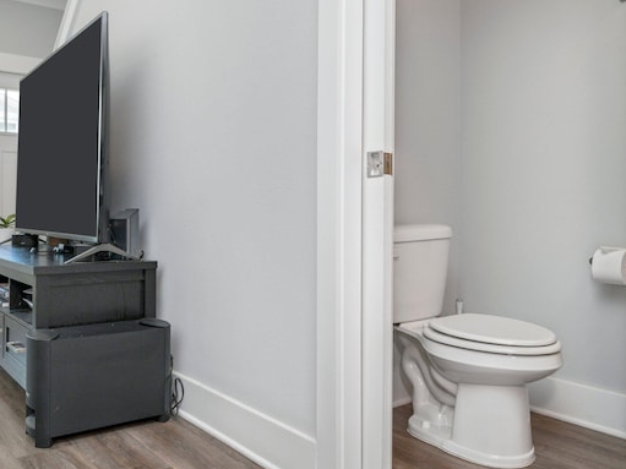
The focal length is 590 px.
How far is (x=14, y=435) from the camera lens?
2.00 metres

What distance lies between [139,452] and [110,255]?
84 cm

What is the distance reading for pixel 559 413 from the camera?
7.19 ft

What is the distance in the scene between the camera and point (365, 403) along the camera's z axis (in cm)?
149

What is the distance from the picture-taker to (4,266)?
8.06ft

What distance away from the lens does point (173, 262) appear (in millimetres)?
2298

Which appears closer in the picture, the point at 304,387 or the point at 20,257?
the point at 304,387

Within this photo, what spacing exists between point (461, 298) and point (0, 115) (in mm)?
3961

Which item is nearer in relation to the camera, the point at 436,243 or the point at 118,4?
the point at 436,243

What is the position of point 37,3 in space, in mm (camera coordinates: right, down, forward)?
(-2188, -1841, 4783)

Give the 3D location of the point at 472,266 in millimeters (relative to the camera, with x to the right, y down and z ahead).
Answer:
(701, 140, 2569)

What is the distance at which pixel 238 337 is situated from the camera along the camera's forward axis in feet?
6.24

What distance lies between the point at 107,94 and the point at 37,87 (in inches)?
36.2

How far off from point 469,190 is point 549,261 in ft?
1.58

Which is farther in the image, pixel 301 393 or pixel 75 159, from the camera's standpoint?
pixel 75 159

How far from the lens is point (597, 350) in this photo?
2104 millimetres

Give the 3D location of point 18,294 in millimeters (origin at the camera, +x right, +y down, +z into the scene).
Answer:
(-1223, 250, 2522)

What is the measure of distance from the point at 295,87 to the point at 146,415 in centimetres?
124

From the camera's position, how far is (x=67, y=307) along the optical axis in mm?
2125

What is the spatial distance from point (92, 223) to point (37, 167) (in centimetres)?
89

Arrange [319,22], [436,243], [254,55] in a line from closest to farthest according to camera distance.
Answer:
[319,22] < [254,55] < [436,243]

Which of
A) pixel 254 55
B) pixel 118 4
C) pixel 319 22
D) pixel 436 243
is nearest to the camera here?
pixel 319 22

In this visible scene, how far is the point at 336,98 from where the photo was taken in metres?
1.48
